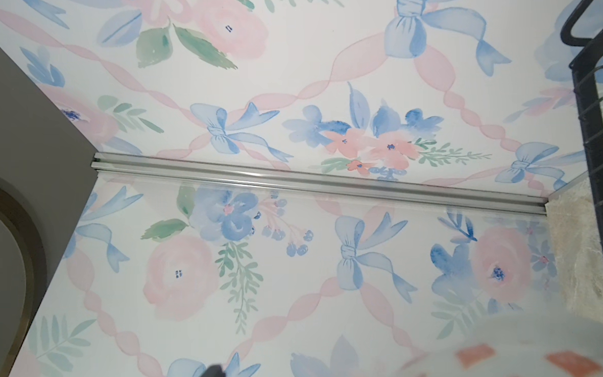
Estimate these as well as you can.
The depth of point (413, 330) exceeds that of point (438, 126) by 9.1 centimetres.
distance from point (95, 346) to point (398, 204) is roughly 61.0 centimetres
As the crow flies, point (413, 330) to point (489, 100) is 40.2 centimetres.
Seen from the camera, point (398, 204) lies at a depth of 72.3 centimetres.
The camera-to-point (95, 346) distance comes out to 61.9 centimetres.
